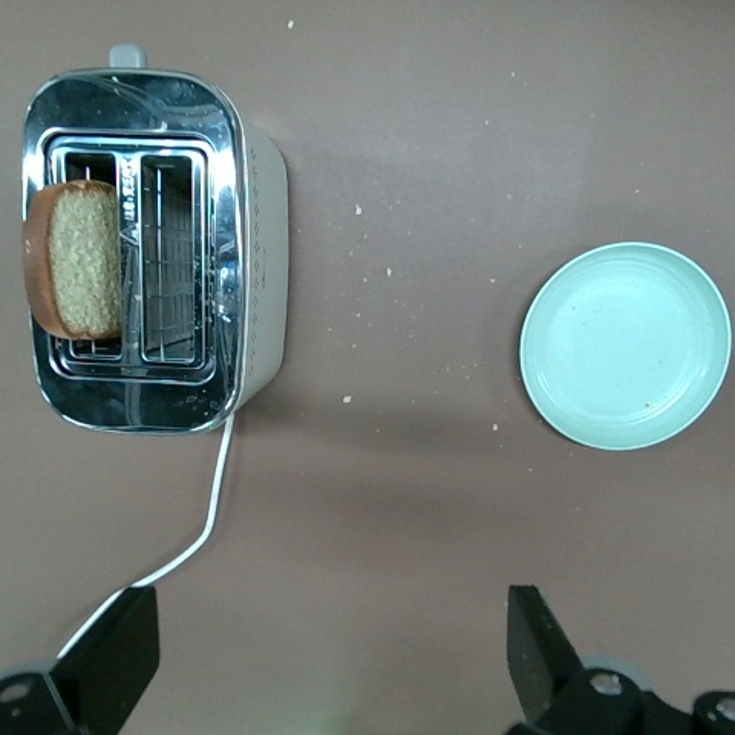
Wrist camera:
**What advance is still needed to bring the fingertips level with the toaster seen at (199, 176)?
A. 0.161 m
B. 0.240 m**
B

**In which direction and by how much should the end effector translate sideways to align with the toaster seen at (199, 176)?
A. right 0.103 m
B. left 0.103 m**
B

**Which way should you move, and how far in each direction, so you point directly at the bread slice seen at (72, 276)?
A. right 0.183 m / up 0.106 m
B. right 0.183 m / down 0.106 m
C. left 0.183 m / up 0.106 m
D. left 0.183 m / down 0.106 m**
C

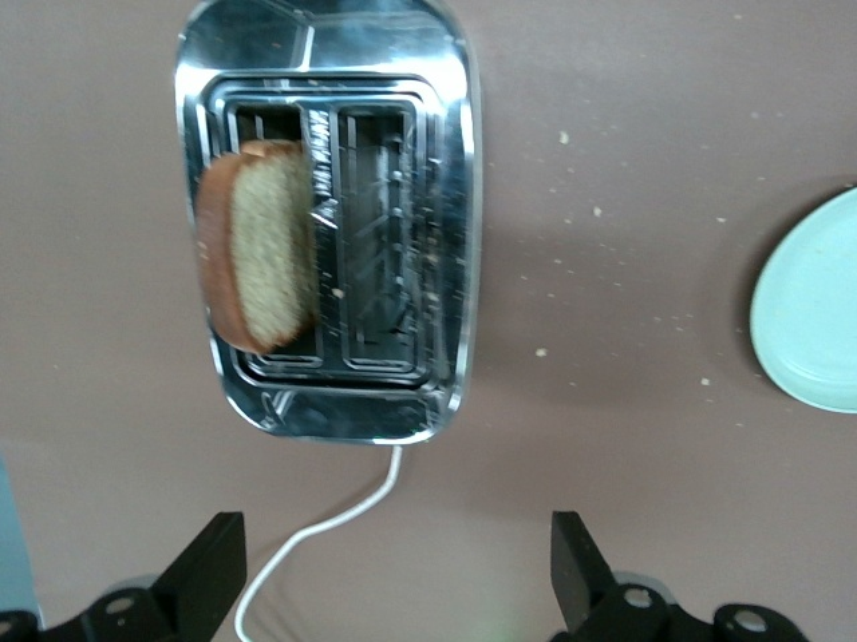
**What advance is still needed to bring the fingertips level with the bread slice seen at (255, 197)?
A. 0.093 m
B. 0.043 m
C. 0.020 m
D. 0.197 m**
A

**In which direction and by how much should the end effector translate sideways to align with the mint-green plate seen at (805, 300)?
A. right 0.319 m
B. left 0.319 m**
A

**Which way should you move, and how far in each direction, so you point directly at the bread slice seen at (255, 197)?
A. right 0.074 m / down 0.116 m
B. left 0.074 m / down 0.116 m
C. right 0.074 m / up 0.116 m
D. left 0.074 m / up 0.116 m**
D

